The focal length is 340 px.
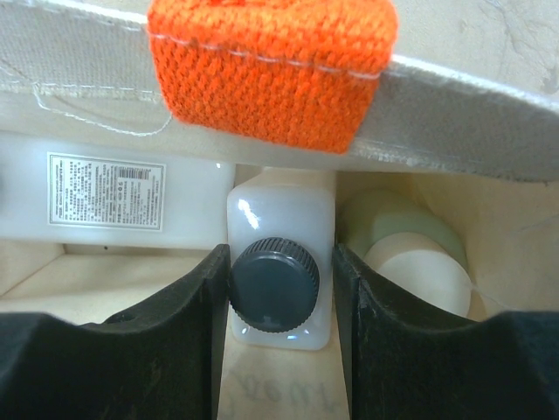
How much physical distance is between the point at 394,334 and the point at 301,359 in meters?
0.099

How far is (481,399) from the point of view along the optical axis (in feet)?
0.138

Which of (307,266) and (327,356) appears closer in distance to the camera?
(307,266)

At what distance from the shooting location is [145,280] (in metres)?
0.260

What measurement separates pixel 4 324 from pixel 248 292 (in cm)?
9.5

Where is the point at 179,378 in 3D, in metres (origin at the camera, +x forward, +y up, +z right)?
(0.072, -0.034, -0.022)

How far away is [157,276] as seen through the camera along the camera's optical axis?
0.264 meters

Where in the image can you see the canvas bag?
(489, 131)

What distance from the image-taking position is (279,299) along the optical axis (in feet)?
0.415

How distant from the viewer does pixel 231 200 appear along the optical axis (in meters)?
0.144

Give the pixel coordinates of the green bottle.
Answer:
(402, 236)

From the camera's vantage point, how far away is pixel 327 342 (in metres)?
0.157

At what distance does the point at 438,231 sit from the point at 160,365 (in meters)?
0.158

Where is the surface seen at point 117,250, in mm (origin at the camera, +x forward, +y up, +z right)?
(282, -30, -139)

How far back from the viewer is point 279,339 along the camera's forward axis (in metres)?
0.159

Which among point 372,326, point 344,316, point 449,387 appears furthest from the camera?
point 344,316

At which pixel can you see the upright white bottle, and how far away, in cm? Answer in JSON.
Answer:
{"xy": [279, 219], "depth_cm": 14.2}

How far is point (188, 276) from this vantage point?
0.107 m

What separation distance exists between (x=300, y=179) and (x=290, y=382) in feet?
0.288

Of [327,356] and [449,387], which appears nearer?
[449,387]
